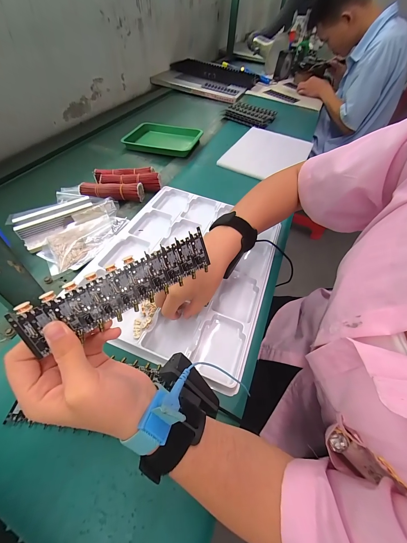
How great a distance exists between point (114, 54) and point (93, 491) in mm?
1255

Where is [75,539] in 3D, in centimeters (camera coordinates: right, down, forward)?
(-11.2, 23.5, 19.9)

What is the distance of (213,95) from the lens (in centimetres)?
100.0

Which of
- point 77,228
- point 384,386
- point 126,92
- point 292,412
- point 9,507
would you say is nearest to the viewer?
point 384,386

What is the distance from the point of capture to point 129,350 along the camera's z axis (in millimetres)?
300

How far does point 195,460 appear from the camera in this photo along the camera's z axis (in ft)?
0.60

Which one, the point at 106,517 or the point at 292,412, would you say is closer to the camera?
the point at 106,517

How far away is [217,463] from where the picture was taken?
0.19 metres

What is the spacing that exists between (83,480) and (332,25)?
147.7 cm

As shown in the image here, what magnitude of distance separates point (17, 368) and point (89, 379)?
5.3 cm

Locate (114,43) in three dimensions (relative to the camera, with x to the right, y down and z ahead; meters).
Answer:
(-0.337, -0.862, 0.858)

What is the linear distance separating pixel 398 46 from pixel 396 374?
124.3 centimetres

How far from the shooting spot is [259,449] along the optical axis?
0.23 m

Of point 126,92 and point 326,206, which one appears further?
point 126,92

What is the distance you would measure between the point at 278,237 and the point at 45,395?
1.345 feet

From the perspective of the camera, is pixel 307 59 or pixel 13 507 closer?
pixel 13 507

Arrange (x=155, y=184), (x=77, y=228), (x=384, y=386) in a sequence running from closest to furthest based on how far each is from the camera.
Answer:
(x=384, y=386) < (x=77, y=228) < (x=155, y=184)

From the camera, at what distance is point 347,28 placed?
3.016 ft

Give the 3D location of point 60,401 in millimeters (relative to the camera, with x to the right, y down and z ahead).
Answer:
(-98, 89, 157)

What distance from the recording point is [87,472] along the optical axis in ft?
0.74

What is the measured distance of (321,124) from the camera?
1150mm

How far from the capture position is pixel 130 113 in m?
0.86

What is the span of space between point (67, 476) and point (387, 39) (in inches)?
56.33
